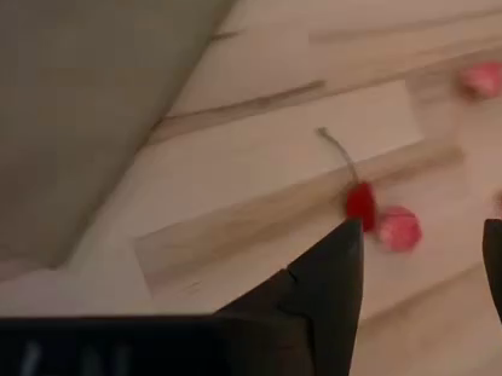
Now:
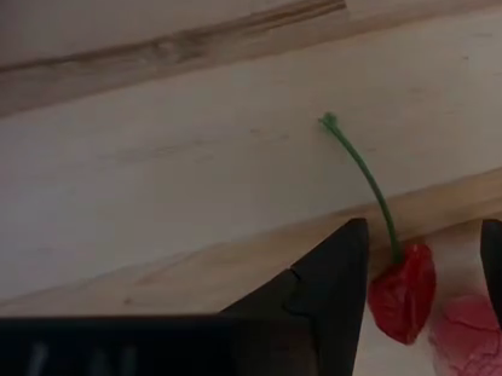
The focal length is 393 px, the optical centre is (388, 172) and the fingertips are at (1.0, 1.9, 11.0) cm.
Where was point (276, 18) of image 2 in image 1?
[296, 91]
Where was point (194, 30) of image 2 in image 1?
[264, 97]
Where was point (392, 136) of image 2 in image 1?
[350, 135]
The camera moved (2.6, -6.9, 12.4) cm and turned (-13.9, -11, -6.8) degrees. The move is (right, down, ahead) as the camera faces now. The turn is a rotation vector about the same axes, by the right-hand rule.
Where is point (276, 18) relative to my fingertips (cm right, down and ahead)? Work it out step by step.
Same point in image 1: (296, 91)
Lens distortion: small
Without the rotation = (296, 91) rotated by (13.9, 11, 6.8) degrees = (385, -19)
Disparity in x = 385 - 276 = 109 px
Pixels from centre = 385 - 388 = -3 px
Depth = (focal length * move right - pixels from centre * move ahead) / disparity = (393 * 2.6 - (-3) * 12.4) / 109 = (1021.8 - (-37.2)) / 109 = 1059 / 109 = 9.7 cm
Right of the camera = (x - centre x) * depth / focal length = (276 - 388) * 9.7 / 393 = -2.8 cm
Down from the camera = (y - centre y) * depth / focal length = (18 - 172) * 9.7 / 393 = -3.8 cm
From the fingertips = (right, down, depth) - fingertips = (-2.8, -3.8, 9.7) - (1.0, 1.9, 11.0) = (-3.8, -5.7, -1.3) cm
Between the fingers? no
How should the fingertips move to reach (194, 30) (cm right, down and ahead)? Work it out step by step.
Same point in image 1: (264, 97)
Lens distortion: small
Without the rotation = (264, 97) rotated by (13.9, 11, 6.8) degrees = (352, -14)
Disparity in x = 352 - 194 = 158 px
Pixels from centre = 352 - 388 = -36 px
Depth = (focal length * move right - pixels from centre * move ahead) / disparity = (393 * 2.6 - (-36) * 12.4) / 158 = (1021.8 - (-446.4)) / 158 = 1468.2 / 158 = 9.3 cm
Right of the camera = (x - centre x) * depth / focal length = (194 - 388) * 9.3 / 393 = -4.6 cm
Down from the camera = (y - centre y) * depth / focal length = (30 - 172) * 9.3 / 393 = -3.4 cm
From the fingertips = (right, down, depth) - fingertips = (-4.6, -3.4, 9.3) - (1.0, 1.9, 11.0) = (-5.6, -5.3, -1.7) cm
Between the fingers? no
